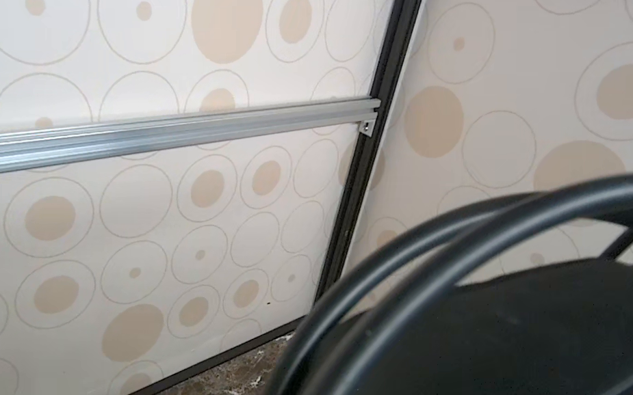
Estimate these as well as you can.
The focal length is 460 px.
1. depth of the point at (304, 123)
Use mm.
approx. 712 mm
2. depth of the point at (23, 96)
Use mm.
approx. 440 mm
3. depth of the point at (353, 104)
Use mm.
approx. 777 mm
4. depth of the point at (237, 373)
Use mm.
approx. 785 mm
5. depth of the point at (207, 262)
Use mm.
approx. 730 mm
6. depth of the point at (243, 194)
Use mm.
approx. 723 mm
